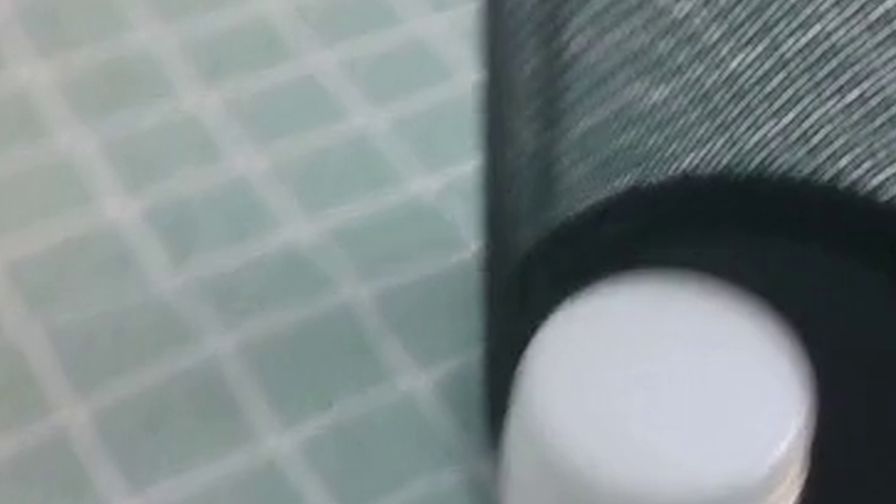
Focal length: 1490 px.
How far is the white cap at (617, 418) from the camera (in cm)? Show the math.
True size ≈ 4.1 cm
Edges: (513, 384), (804, 481)
Apparent size = √((804 - 513)² + (481 - 384)²) = 307 px
Distance from the camera = focal length · true size / apparent size = 1490 · 4.1 / 307 = 19.9 cm
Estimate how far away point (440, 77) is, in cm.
56.1
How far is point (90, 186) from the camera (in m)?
0.51
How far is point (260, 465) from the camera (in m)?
0.44
